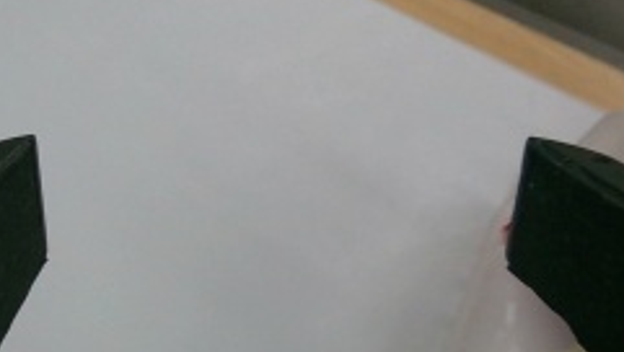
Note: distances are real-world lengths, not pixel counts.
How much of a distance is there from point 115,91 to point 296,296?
167 mm

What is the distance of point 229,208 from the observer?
12.02 inches

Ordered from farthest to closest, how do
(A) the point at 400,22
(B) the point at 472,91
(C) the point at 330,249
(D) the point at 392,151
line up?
(A) the point at 400,22 > (B) the point at 472,91 > (D) the point at 392,151 > (C) the point at 330,249

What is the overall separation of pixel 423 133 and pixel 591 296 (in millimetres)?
286

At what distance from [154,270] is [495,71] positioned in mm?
284

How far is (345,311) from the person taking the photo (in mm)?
286

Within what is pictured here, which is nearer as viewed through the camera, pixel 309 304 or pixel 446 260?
pixel 309 304

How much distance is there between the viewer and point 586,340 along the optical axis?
0.091 metres

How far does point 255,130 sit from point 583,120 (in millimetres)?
228

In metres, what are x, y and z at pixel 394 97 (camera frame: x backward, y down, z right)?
(-0.384, -0.053, 0.054)

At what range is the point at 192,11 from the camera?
39.6cm

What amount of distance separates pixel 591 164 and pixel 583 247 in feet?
0.041

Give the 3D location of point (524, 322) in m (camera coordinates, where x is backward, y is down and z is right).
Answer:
(-0.308, 0.072, 0.104)

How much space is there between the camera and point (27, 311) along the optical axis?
0.246 meters

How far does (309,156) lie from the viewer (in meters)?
0.338

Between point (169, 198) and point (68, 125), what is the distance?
7.8cm

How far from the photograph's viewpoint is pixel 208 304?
271 millimetres

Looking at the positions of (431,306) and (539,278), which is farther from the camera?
(431,306)

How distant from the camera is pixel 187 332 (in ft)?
0.858

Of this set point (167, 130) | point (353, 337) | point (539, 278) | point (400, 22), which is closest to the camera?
point (539, 278)

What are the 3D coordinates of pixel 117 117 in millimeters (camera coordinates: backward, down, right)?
(-324, -35, -117)

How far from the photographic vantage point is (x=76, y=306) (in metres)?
0.254

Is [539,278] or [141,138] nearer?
[539,278]
